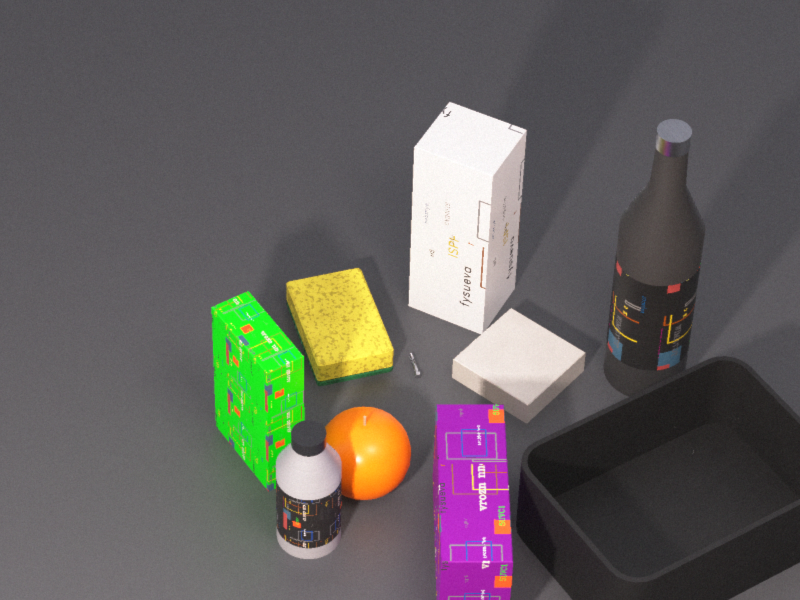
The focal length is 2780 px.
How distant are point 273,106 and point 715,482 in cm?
64.5

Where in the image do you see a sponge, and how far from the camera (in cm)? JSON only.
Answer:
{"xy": [339, 327], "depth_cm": 257.6}

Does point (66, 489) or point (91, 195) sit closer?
point (66, 489)

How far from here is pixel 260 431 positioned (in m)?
2.432

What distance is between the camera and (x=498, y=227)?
2539 mm

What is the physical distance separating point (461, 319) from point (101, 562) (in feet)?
1.408

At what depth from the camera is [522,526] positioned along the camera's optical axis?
7.975ft

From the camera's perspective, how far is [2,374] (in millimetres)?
2567

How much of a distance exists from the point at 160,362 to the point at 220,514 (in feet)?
0.632

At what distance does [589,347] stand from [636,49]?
0.434m

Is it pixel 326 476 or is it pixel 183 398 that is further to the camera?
pixel 183 398

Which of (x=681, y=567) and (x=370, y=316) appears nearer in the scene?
(x=681, y=567)

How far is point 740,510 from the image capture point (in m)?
2.469

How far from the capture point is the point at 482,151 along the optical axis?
8.164ft

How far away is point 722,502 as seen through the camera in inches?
97.44

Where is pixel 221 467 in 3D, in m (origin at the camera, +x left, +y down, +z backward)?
(0.160, 0.150, -2.494)

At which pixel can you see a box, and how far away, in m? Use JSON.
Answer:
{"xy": [471, 504], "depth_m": 2.341}

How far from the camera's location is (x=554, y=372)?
2.548 metres

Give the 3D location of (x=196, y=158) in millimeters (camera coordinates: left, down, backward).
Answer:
(203, -141, -2775)
